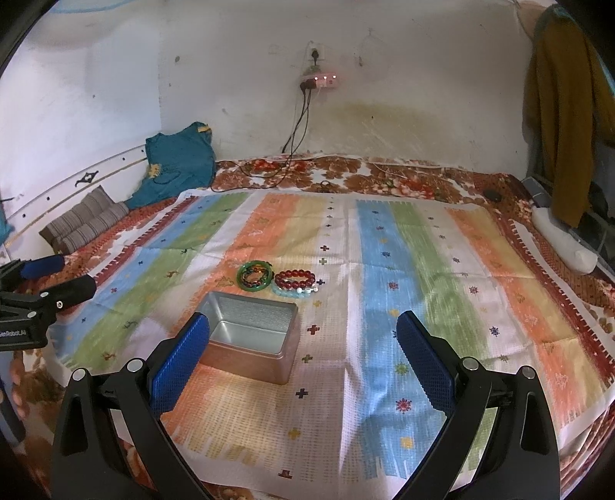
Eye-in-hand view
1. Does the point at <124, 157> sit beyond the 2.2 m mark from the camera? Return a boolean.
False
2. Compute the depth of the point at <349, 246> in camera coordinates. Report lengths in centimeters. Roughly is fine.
54 cm.
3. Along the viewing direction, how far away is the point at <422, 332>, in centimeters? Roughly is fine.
9 cm.
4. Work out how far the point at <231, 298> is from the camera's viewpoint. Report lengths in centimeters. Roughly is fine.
34 cm.
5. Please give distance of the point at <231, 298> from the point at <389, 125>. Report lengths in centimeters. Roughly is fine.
101 cm.
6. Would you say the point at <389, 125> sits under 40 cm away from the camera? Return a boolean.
False
